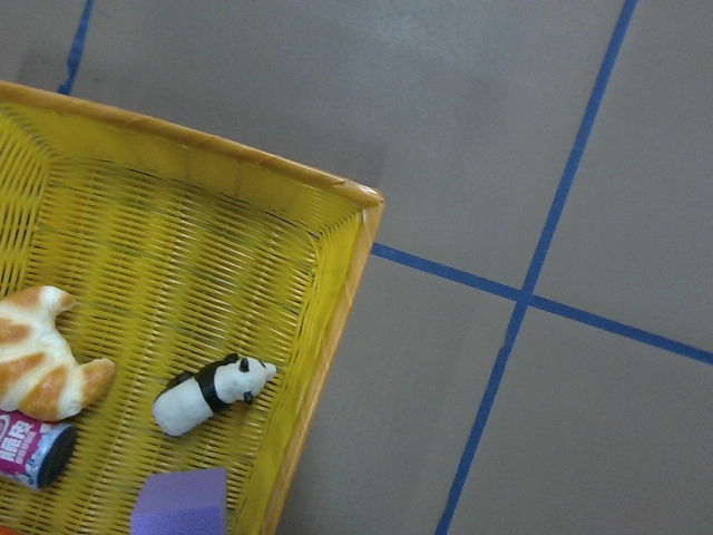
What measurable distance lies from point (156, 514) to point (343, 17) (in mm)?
391

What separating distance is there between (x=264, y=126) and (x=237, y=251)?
10.1cm

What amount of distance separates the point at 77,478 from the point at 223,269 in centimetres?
20.2

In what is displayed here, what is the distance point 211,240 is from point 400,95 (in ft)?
0.621

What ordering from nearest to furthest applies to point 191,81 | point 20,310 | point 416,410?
point 20,310 → point 191,81 → point 416,410

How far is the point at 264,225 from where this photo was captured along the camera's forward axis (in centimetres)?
40.4

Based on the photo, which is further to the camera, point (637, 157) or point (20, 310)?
point (637, 157)

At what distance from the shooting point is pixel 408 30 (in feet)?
1.346

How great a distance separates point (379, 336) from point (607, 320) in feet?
0.635

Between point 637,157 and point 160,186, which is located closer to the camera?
point 160,186

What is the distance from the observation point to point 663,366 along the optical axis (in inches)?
17.30

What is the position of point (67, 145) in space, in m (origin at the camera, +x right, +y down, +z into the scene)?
(-0.212, -0.088, 0.376)

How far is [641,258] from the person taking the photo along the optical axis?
1.418 ft

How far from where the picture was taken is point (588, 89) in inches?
16.57

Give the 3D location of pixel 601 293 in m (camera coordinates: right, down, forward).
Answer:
(0.204, 0.023, 0.432)

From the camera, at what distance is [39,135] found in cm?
36.7

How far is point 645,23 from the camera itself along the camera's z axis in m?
0.420

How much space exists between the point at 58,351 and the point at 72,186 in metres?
0.125

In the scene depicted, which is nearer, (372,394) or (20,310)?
(20,310)

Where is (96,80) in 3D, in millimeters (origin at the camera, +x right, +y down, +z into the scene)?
(-203, -144, 399)

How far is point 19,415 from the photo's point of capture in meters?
0.373

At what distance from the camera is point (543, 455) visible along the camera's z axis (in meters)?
0.438

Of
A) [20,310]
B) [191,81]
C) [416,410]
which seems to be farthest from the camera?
[416,410]
